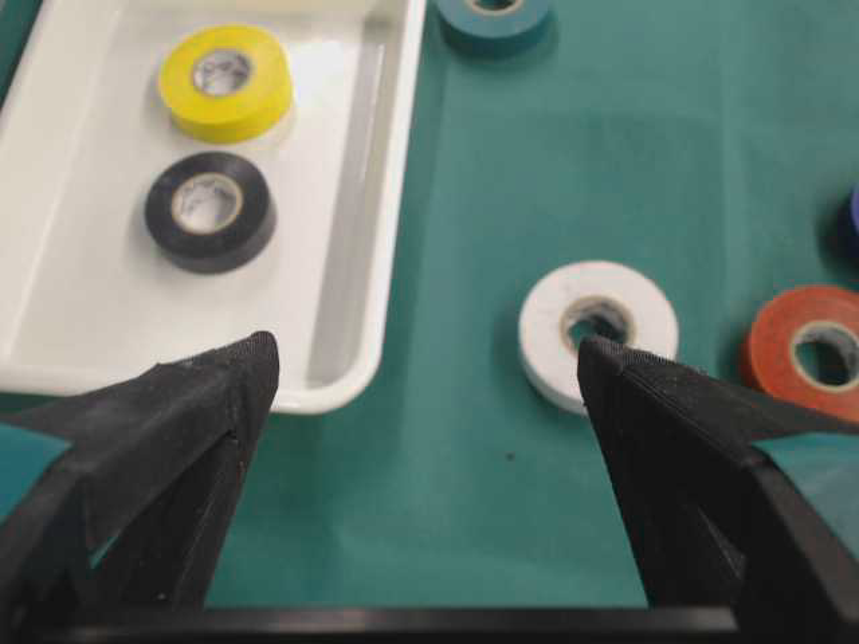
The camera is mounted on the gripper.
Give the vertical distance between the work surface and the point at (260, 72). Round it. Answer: Measured up from the work surface, the point at (260, 72) is at 2 cm.
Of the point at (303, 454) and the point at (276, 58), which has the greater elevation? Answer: Of the point at (303, 454) and the point at (276, 58), the point at (276, 58) is higher.
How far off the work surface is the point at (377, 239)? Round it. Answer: The point at (377, 239) is 4 cm above the work surface.
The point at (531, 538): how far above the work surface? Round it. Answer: The point at (531, 538) is 0 cm above the work surface.
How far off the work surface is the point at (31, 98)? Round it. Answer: The point at (31, 98) is 4 cm above the work surface.
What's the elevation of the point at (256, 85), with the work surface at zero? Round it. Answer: Measured up from the work surface, the point at (256, 85) is at 2 cm.
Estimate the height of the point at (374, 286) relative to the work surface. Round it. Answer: Relative to the work surface, the height of the point at (374, 286) is 4 cm.
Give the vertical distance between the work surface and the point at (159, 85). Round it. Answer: Relative to the work surface, the height of the point at (159, 85) is 2 cm.
